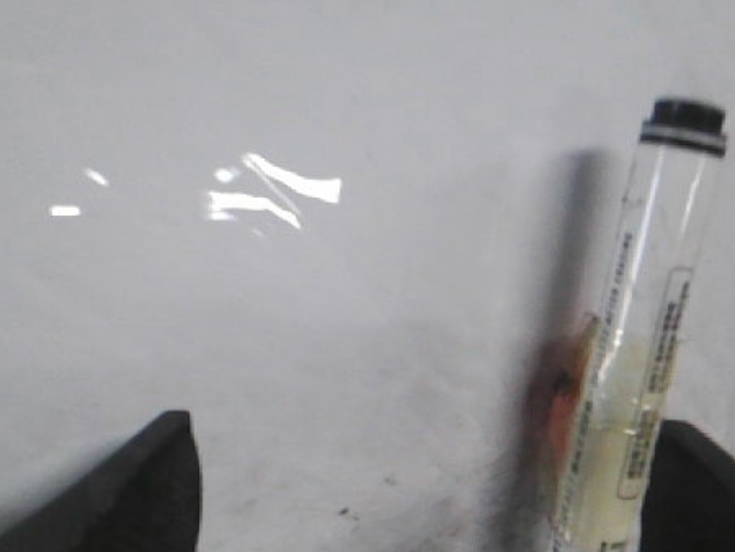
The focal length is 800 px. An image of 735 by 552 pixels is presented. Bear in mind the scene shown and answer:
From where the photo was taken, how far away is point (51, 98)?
0.119 m

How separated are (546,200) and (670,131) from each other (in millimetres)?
28

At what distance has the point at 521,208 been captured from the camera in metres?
0.159

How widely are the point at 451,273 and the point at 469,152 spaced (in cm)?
2.4

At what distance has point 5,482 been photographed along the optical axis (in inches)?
5.10

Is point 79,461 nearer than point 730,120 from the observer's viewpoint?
Yes

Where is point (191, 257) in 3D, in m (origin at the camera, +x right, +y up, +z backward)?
(-0.028, 0.003, -0.133)

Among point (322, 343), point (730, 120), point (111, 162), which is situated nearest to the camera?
point (111, 162)

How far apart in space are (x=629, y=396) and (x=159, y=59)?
0.332ft

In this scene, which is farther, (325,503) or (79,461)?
(325,503)

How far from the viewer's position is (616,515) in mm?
158

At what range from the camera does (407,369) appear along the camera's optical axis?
0.510 ft

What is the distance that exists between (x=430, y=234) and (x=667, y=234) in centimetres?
4.4

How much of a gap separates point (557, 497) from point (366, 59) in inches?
3.84

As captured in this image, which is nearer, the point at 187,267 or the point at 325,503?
the point at 187,267

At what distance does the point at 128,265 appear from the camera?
12.9 cm

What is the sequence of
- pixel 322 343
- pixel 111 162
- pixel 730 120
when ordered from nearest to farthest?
pixel 111 162 → pixel 322 343 → pixel 730 120

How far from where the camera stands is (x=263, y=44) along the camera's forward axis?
13.0cm

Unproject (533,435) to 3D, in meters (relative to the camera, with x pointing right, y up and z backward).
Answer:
(0.036, -0.034, -0.173)

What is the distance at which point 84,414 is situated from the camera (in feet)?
0.433

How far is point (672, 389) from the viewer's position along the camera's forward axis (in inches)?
7.43

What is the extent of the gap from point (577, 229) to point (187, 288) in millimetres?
81

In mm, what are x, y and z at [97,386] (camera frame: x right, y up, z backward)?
(-42, -17, -132)
